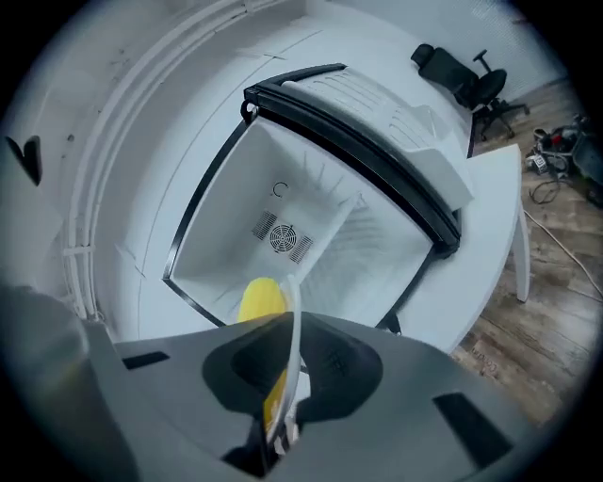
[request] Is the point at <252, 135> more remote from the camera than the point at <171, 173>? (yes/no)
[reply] No
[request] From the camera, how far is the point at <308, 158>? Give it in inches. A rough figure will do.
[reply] 10 in
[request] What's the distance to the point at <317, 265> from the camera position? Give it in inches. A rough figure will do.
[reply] 17 in
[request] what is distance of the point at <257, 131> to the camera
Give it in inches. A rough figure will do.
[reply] 9 in
